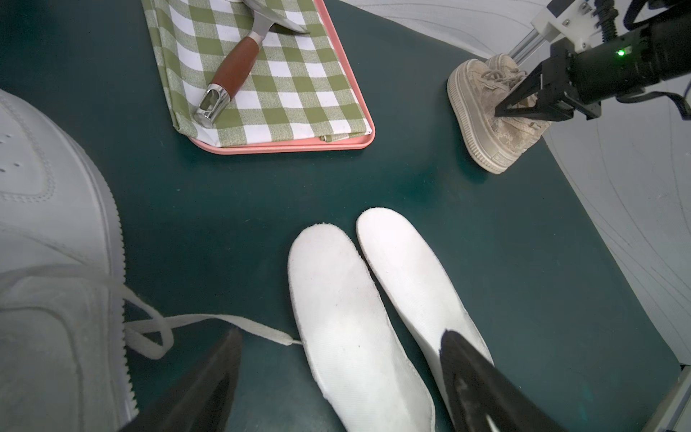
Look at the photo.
Query: Tell me where the insoles is, measured from the fingertips: x, y, z in meters, camera axes x right, y down, z forward.
Result: (-0.005, 0.029, 0.101)
Query: Using the camera's axis convention (x right, y down, z forward), give the vector in meters that goes from the gripper's fingertips to the shoe.
Result: (0.223, -0.182, 0.302)
